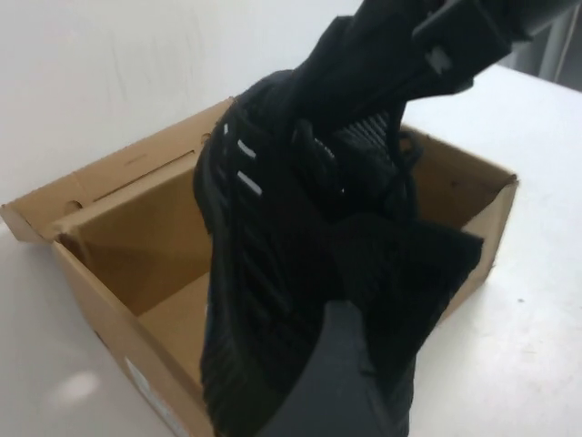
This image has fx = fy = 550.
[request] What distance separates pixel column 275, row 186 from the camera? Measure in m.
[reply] approximately 0.235 m
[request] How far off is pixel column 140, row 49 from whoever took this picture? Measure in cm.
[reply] approximately 65.0 cm
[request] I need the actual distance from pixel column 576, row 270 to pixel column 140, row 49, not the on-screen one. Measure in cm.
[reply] approximately 52.7 cm
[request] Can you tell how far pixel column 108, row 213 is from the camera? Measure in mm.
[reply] approximately 447 mm
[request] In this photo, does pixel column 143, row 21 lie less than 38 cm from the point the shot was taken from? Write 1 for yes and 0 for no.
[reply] 0
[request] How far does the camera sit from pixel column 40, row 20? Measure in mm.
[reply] approximately 558 mm
